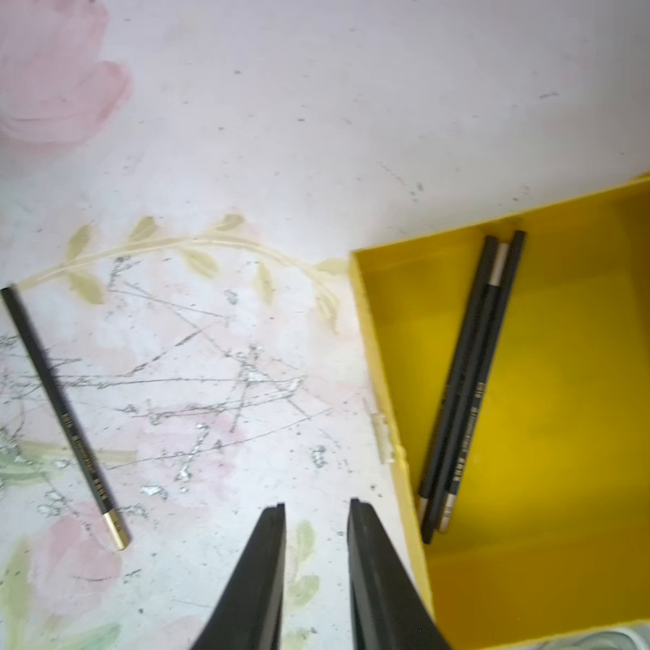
Q1. The gripper tips — how far from the dark pencil @ [9, 294]? Roughly is fine.
A1. ~256 mm

Q2. From the wrist camera, does the black pencil @ [489, 346] show up left or right of the gripper?
A2. right

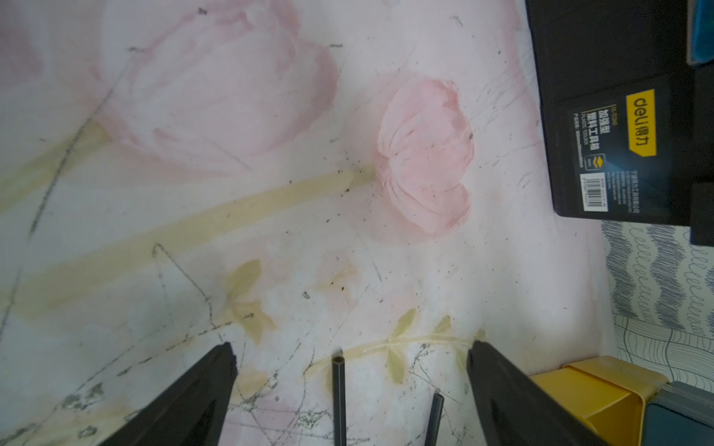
Q3. The gripper tips — how far from the yellow tag @ [640, 101]? Roughly is fine.
A3. ~310 mm

Q4. From the wrist camera, does the white barcode sticker @ [593, 186] show up left or right of the gripper?
A4. right

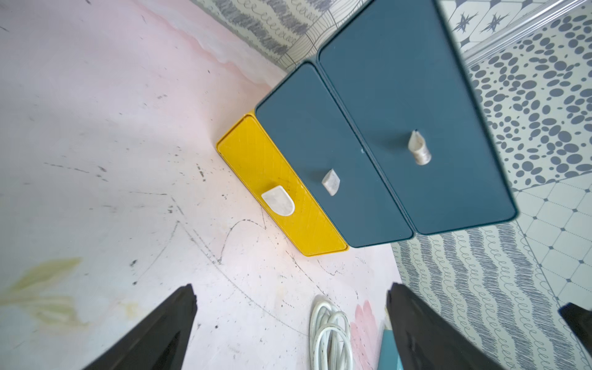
Q5. The gripper tips — how far from the drawer @ [299, 114]? Roughly is fine.
A5. ~133 mm

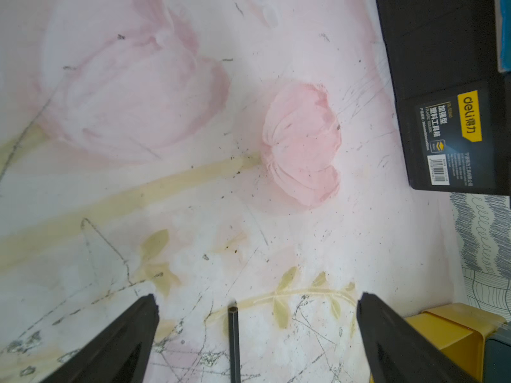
Q6. The gripper tips — how far from the white barcode sticker @ [438, 162]? Roughly is fine.
A6. ~315 mm

